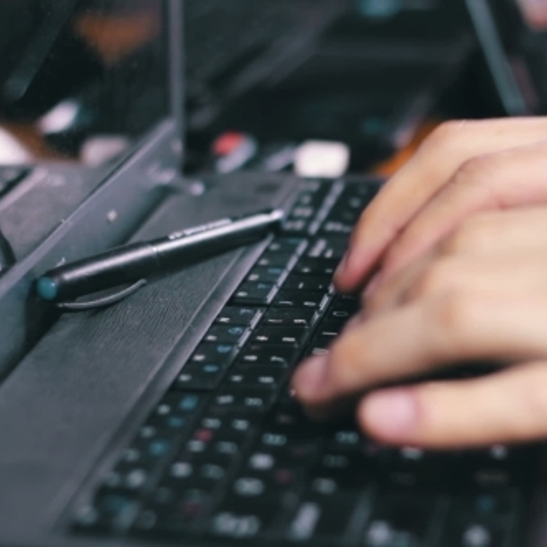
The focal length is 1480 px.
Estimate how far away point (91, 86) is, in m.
0.710
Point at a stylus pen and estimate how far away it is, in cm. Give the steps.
Pixel: (152, 257)
Endpoints: (37, 290), (284, 215)
Apparent size = sqrt((284 - 37)^2 + (290 - 215)^2) = 258 px
True size: about 11.0 cm
Depth = focal length * true size / apparent size = 1480 * 11.0 / 258 = 63.1 cm
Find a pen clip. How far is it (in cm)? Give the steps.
Pixel: (101, 300)
Endpoints: (56, 307), (145, 284)
Apparent size = sqrt((145 - 56)^2 + (307 - 284)^2) = 92 px
True size: about 3.9 cm
Depth = focal length * true size / apparent size = 1480 * 3.9 / 92 = 62.7 cm
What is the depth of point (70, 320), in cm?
61.1
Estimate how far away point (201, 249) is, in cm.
65.3
